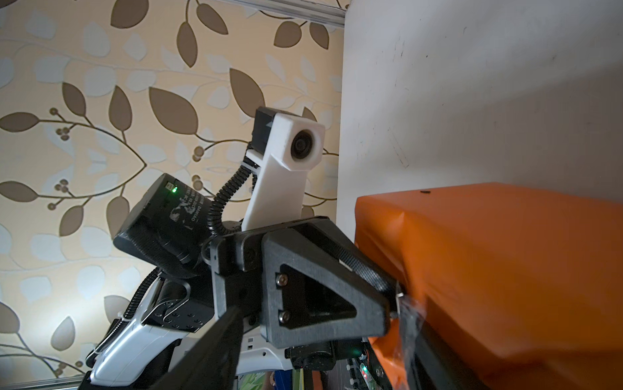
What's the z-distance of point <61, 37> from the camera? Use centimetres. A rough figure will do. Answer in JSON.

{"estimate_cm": 59}

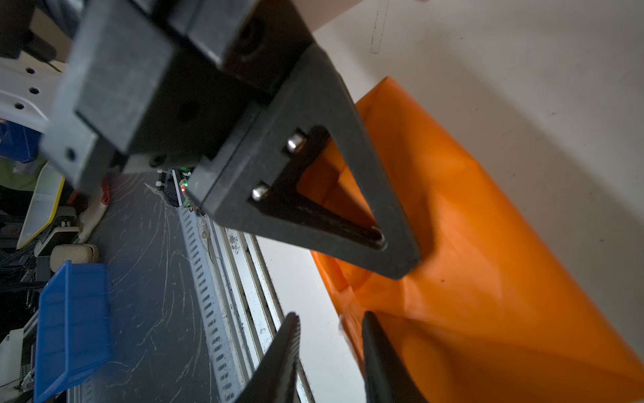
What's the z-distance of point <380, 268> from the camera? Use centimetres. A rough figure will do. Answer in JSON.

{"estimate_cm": 9}

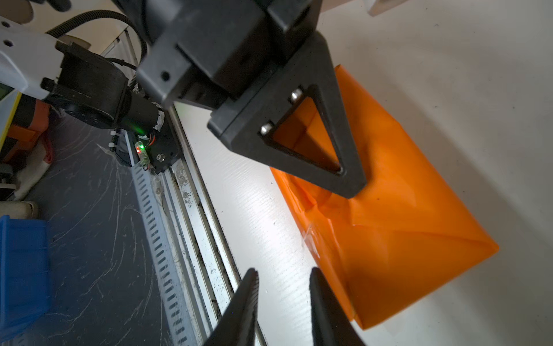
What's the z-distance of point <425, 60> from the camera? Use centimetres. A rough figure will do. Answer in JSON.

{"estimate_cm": 25}

